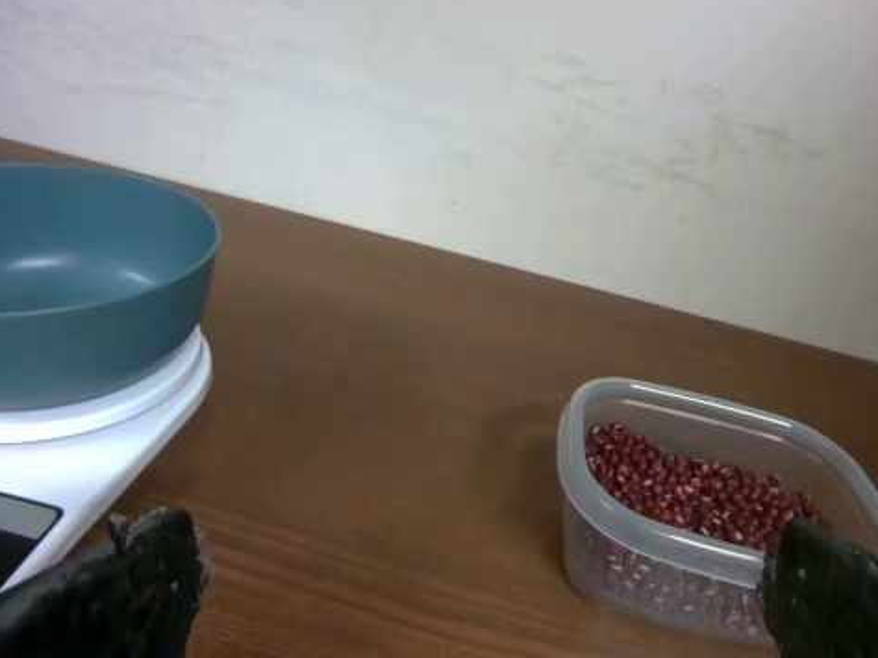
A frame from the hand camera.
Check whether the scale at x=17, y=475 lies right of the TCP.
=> no
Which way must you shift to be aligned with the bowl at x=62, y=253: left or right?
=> Left.
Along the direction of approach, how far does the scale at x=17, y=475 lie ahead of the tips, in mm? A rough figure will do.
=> Estimated 135 millimetres.
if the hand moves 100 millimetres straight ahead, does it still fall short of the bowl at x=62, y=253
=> yes
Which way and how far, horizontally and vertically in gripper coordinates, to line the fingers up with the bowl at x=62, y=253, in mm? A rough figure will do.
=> To line the gripper up with the bowl at x=62, y=253 in its own frame, it should move 255 millimetres to the left and 37 millimetres down.
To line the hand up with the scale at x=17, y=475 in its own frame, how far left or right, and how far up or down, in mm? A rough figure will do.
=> The gripper should go 207 millimetres to the left and 97 millimetres down.
